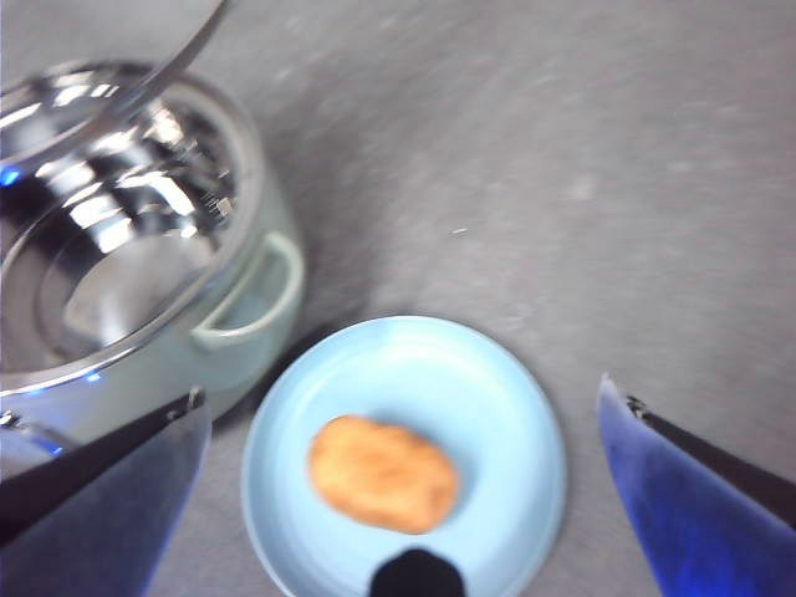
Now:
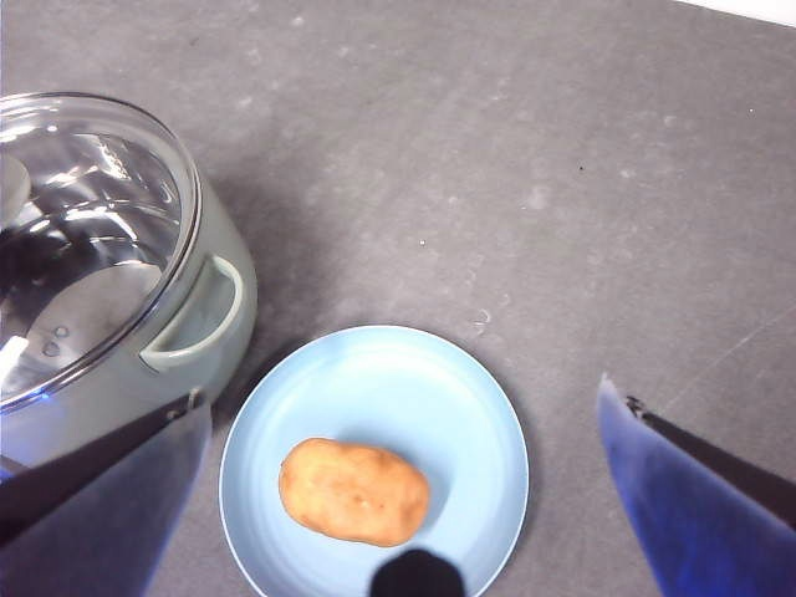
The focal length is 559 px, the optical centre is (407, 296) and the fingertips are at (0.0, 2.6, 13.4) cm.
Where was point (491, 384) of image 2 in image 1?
[525, 383]
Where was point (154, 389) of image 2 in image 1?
[201, 370]
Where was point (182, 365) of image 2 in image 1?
[232, 345]
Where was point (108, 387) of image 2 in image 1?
[157, 365]
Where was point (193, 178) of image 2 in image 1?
[254, 153]
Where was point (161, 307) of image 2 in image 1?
[215, 286]
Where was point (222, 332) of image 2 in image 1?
[277, 313]
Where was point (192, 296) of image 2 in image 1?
[245, 275]
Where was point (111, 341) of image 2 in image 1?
[164, 319]
